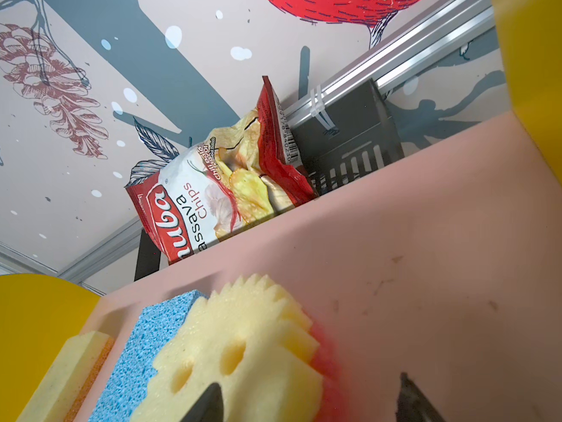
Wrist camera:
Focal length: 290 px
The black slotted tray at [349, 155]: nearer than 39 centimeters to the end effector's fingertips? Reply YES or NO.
YES

